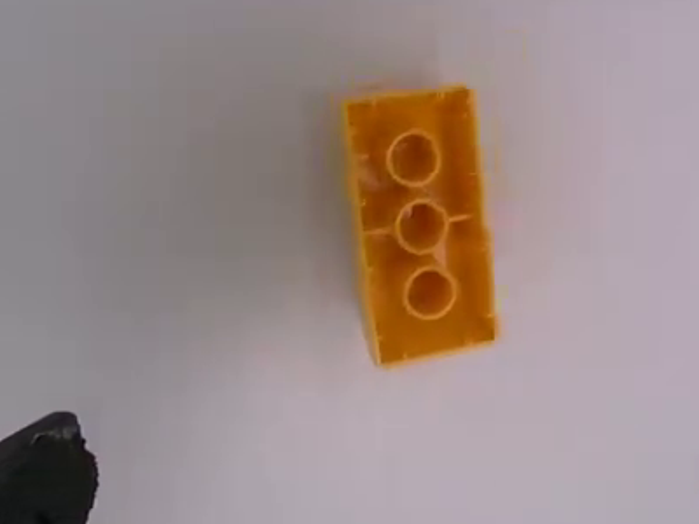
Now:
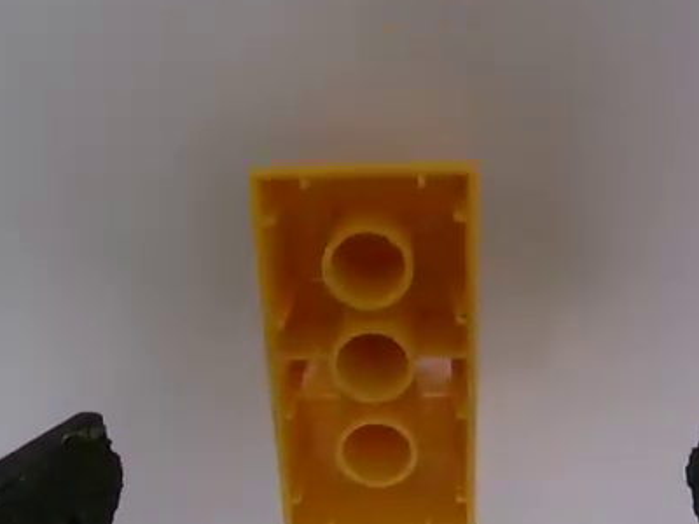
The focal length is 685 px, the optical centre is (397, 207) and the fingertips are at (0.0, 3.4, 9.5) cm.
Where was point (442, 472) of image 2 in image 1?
[474, 299]
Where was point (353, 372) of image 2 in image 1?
[410, 234]
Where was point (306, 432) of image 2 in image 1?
[381, 291]
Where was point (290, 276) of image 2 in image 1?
[367, 169]
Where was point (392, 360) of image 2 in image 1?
[435, 222]
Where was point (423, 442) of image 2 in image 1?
[460, 279]
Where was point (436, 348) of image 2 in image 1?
[460, 210]
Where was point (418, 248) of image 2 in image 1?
[443, 141]
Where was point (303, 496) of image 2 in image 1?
[384, 335]
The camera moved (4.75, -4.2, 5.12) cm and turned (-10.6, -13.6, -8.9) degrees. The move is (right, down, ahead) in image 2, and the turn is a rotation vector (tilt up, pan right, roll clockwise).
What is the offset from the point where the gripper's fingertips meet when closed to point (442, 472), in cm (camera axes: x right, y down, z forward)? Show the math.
Same point in image 1: (474, 299)
Lens distortion: small
Without the rotation = (474, 299) rotated by (10.6, 13.6, 8.9) degrees = (638, 198)
Shift in y = 198 - 472 = -274 px
Pixels from centre = 198 - 207 = -9 px
Depth = (focal length * move down - pixels from centre * move ahead) / shift = (685 * (-4.2) - (-9) * 5.12) / (-274) = (-2877 - (-46.08)) / (-274) = -2830.92 / (-274) = 10.3 cm
Right of the camera = (x - centre x) * depth / focal length = (442 - 397) * 10.3 / 685 = 0.7 cm
Down from the camera = (y - centre y) * depth / focal length = (472 - 207) * 10.3 / 685 = 4.0 cm
Offset = (right, down, depth) - fingertips = (0.7, 4.0, 10.3) - (0.0, 3.4, 9.5) = (0.7, 0.6, 0.8) cm
Is that point where the fingertips would close? yes
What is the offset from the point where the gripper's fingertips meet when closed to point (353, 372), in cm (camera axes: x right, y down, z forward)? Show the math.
Same point in image 1: (410, 234)
Lens distortion: small
Without the rotation = (410, 234) rotated by (10.6, 13.6, 8.9) degrees = (583, 120)
Shift in y = 120 - 372 = -252 px
Pixels from centre = 120 - 207 = -87 px
Depth = (focal length * move down - pixels from centre * move ahead) / shift = (685 * (-4.2) - (-87) * 5.12) / (-252) = (-2877 - (-445.44)) / (-252) = -2431.56 / (-252) = 9.6 cm
Right of the camera = (x - centre x) * depth / focal length = (353 - 397) * 9.6 / 685 = -0.6 cm
Down from the camera = (y - centre y) * depth / focal length = (372 - 207) * 9.6 / 685 = 2.3 cm
Offset = (right, down, depth) - fingertips = (-0.6, 2.3, 9.6) - (0.0, 3.4, 9.5) = (-0.6, -1.1, 0.1) cm
Is that point where the fingertips would close? maybe
